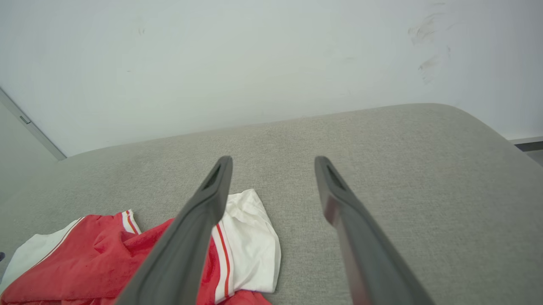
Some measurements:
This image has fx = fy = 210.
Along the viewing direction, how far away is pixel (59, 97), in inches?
About 28 in from the camera.
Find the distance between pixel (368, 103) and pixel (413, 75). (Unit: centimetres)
My estimate is 14 cm.
